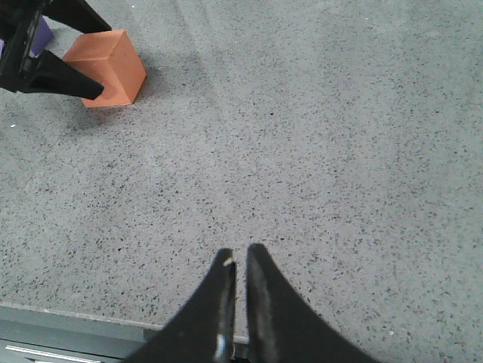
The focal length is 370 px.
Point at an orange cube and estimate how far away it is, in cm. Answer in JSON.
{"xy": [104, 56], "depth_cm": 39.2}
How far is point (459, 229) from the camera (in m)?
0.256
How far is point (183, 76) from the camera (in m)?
0.452
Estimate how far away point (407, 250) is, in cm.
25.4
